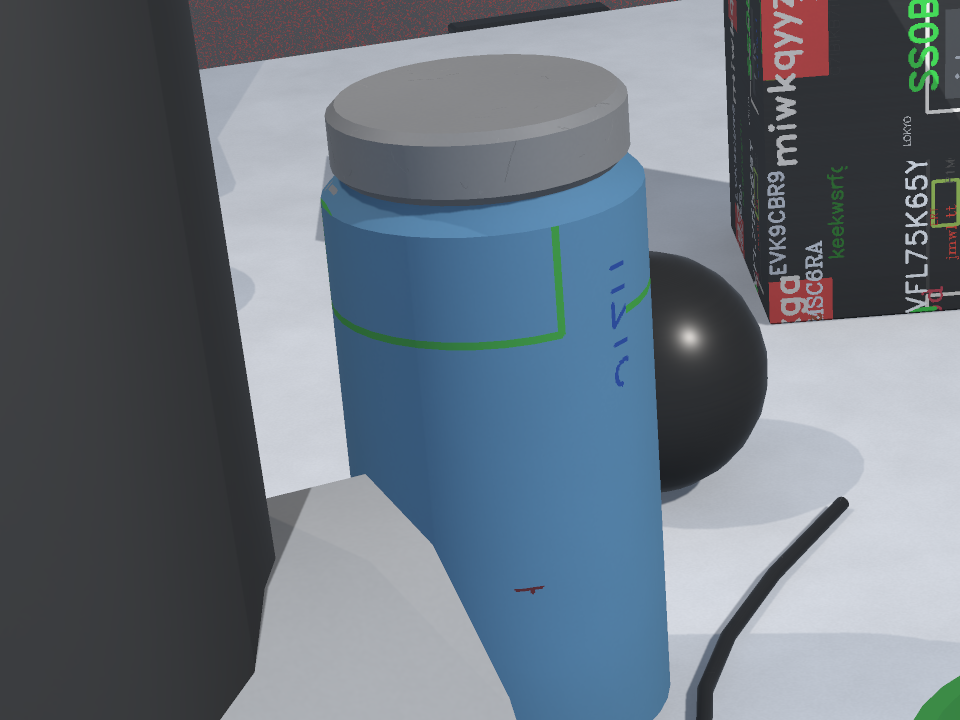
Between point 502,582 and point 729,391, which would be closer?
point 502,582

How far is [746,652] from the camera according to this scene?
1.747ft

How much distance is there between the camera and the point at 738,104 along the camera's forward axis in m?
0.762

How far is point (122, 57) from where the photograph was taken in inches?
8.97

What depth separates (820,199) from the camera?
0.708 metres

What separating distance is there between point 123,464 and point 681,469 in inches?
14.65

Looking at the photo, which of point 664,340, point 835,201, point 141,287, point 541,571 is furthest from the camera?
point 835,201

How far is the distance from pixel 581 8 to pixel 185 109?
113.85 inches

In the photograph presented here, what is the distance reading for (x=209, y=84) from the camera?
1063 mm

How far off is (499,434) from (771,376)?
0.250 m

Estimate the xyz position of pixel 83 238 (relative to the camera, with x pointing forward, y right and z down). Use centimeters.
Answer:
(22.4, -4.0, -1.2)

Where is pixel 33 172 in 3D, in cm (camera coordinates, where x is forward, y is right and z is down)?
(21.9, -4.4, -1.9)

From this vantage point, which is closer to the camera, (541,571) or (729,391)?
(541,571)

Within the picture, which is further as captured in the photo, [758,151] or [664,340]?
[758,151]

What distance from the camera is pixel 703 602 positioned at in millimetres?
557

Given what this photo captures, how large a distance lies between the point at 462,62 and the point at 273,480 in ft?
0.648

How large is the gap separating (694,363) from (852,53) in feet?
0.522

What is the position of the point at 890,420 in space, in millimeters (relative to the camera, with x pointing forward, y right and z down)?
(649, 121, 18)

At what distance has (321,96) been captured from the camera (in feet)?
3.372

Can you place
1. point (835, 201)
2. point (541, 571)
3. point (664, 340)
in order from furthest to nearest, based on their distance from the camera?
point (835, 201) → point (664, 340) → point (541, 571)

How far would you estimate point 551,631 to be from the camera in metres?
0.470

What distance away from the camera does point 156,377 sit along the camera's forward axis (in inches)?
9.25

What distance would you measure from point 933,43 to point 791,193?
6.4 cm
